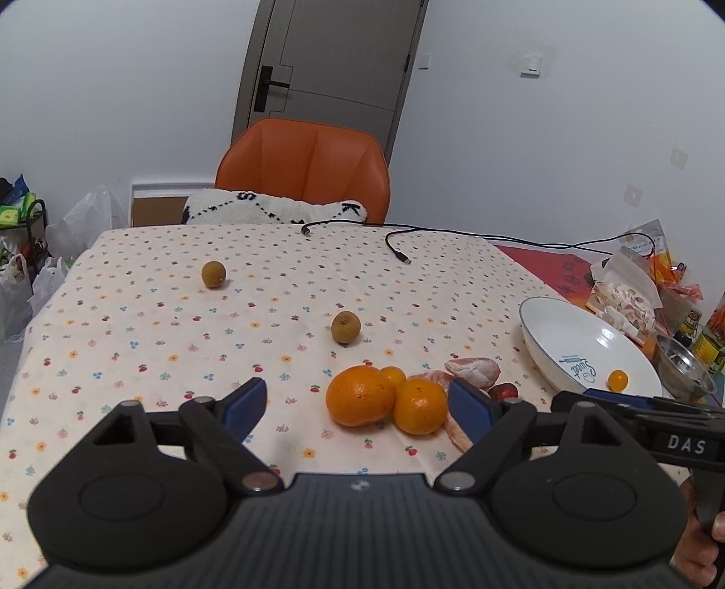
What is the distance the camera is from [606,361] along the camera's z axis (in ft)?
1.12

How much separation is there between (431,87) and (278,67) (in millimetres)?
777

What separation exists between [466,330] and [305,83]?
1.59 meters

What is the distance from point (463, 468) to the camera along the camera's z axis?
65 mm

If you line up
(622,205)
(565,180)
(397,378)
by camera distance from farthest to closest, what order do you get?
1. (565,180)
2. (622,205)
3. (397,378)

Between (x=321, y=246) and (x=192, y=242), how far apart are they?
18.2cm

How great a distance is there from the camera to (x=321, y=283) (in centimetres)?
38.0

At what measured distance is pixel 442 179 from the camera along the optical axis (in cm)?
147.8

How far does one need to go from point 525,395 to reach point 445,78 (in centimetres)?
162.5

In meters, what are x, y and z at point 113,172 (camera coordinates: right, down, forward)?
(-1.190, -0.629, 1.219)

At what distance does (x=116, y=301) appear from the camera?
0.867 ft

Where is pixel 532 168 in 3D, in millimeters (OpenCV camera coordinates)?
(627, -485, 1041)

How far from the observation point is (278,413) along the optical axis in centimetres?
21.3

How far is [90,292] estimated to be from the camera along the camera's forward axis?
261 millimetres

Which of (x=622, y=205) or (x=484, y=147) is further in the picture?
(x=484, y=147)

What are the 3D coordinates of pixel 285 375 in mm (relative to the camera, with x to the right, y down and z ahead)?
(-56, 55, 244)

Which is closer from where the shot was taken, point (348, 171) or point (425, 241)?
point (425, 241)

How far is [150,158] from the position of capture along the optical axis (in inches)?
50.58

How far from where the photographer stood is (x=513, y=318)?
0.41 meters

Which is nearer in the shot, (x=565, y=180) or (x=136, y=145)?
(x=565, y=180)

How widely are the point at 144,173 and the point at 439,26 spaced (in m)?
1.70

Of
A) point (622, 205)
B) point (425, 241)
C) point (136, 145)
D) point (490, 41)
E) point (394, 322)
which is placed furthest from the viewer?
point (136, 145)

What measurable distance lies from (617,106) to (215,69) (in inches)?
64.68
